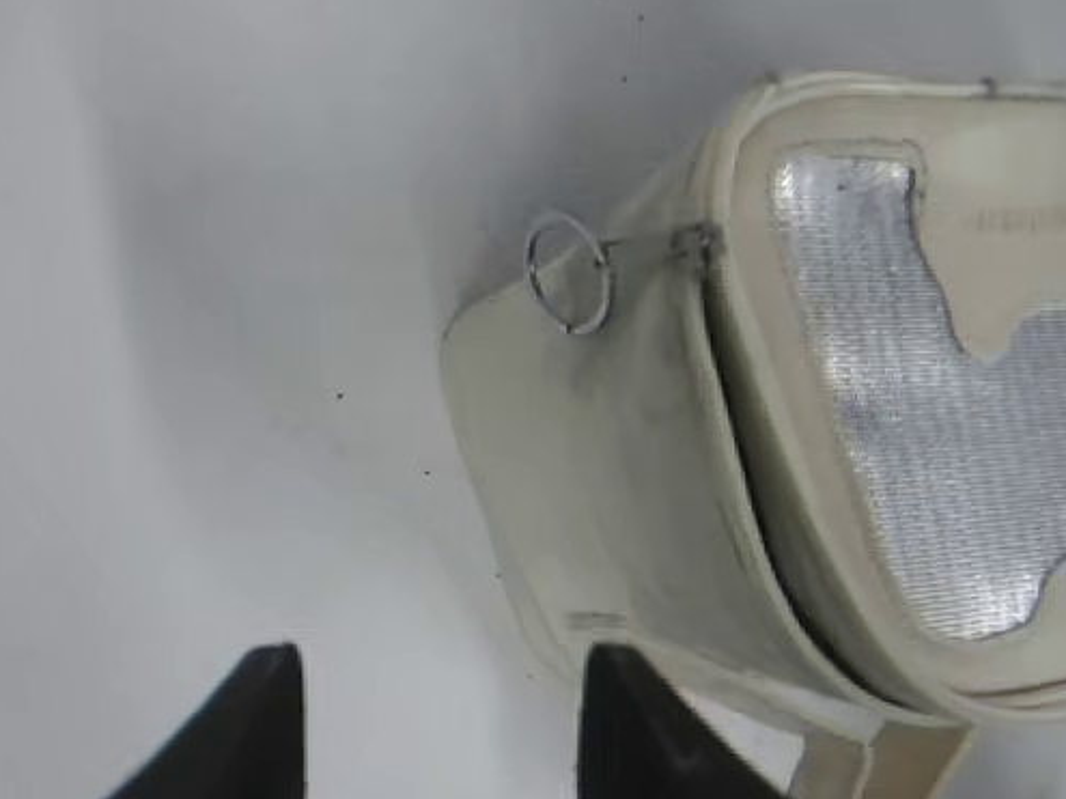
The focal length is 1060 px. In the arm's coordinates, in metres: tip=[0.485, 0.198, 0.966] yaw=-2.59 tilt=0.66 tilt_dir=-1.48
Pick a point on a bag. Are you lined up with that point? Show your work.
Bag: pixel (787, 433)
Spot straight below the gripper: (208, 697)
Offset right in the image ≈ 0.093 m
Offset up in the image ≈ 0.056 m
Image right, in the arm's axes = (cos(yaw), sin(yaw)) = (cos(-2.59), sin(-2.59)) = (-0.852, -0.524)
Image up, in the arm's axes = (-sin(yaw), cos(yaw)) = (0.524, -0.852)
Move = offset right × image right + offset up × image up = 0.093 × (-0.852, -0.524) + 0.056 × (0.524, -0.852) = (-0.050, -0.096) m
New position = tip + move = (0.485, 0.198) + (-0.050, -0.096) = (0.435, 0.102) m
Length of the move = √((-0.050)² + (-0.096)²) = 0.108 m
Lined up (within 0.02 m)? 0.108 ≥ 0.02, so no
